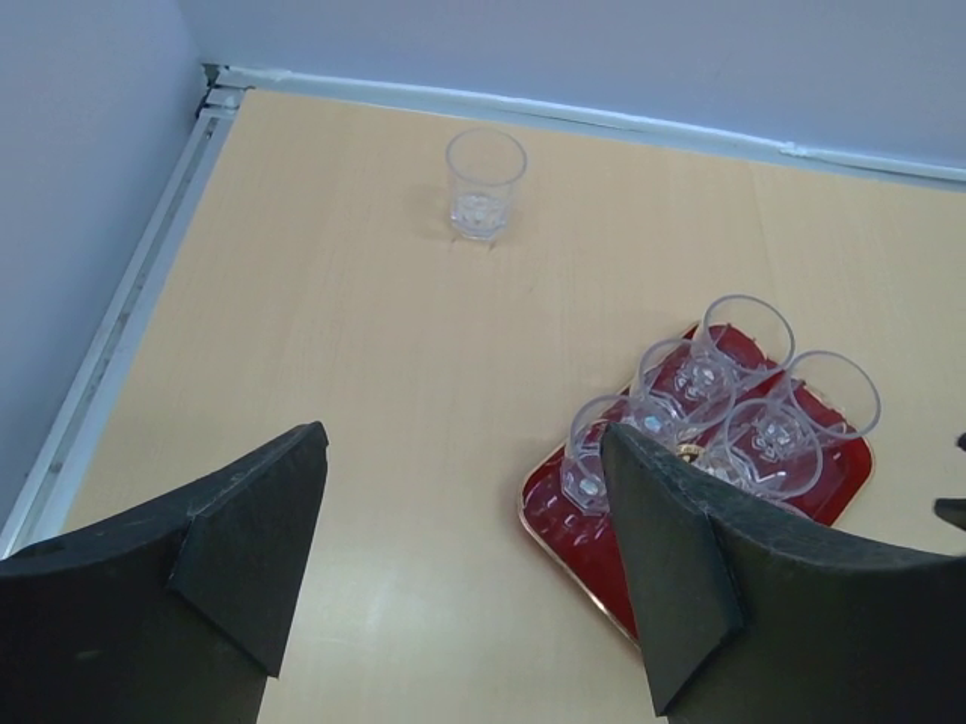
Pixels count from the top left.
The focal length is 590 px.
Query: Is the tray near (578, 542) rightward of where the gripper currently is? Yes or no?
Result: Yes.
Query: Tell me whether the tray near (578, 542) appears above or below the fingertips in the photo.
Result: Below.
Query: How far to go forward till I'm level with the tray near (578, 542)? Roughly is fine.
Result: Approximately 7 cm.
